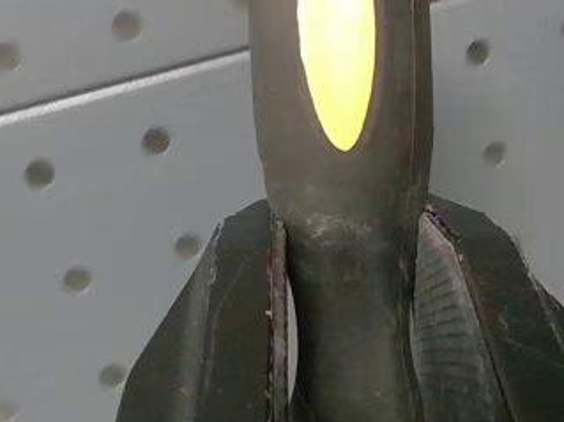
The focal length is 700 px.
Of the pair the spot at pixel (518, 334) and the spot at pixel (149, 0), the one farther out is the spot at pixel (149, 0).
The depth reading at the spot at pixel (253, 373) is 66 mm.
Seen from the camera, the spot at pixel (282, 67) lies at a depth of 87 mm.
